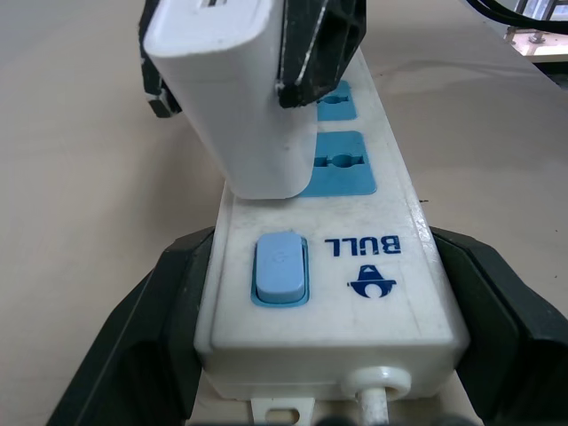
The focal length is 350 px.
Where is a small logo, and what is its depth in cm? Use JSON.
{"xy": [369, 277], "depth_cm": 7.9}
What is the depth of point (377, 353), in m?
0.069
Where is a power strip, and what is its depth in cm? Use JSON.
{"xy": [379, 323], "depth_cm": 7.0}
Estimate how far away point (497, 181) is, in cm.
15.0
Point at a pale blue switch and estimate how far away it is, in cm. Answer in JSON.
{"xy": [280, 275], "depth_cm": 7.7}
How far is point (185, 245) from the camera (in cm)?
8.9
